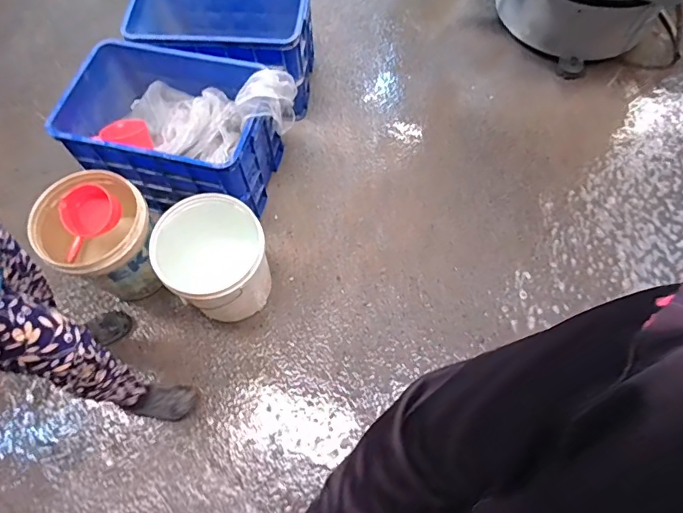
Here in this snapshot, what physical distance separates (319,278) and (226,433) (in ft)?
1.851

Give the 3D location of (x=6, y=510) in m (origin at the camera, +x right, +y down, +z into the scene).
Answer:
(-0.958, 0.726, 1.303)

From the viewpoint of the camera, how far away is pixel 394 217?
166.9 centimetres

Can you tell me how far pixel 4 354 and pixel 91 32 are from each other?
72.86 inches

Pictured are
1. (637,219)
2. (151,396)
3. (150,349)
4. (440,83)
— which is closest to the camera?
(151,396)

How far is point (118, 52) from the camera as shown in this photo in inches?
62.34

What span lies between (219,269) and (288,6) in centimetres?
114.4

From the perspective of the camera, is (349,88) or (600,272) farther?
(349,88)

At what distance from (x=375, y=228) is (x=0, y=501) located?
1409 mm

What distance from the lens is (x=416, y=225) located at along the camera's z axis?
5.443 feet

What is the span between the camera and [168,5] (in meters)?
1.790

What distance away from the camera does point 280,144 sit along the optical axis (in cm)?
174.8

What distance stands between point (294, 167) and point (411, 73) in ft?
2.261

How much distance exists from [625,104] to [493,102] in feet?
1.900

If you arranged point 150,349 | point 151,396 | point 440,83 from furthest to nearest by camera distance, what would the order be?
point 440,83 → point 150,349 → point 151,396

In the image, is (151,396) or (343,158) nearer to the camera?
(151,396)

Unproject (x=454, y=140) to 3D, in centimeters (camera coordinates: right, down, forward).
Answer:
(45.1, -46.3, 181.6)

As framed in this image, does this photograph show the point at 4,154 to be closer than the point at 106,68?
No

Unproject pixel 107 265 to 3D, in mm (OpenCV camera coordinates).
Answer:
(-643, 25, 1253)

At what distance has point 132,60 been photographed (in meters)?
1.600

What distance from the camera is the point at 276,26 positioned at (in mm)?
1856

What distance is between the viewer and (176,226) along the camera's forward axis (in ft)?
4.041

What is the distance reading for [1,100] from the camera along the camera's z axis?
187.3cm
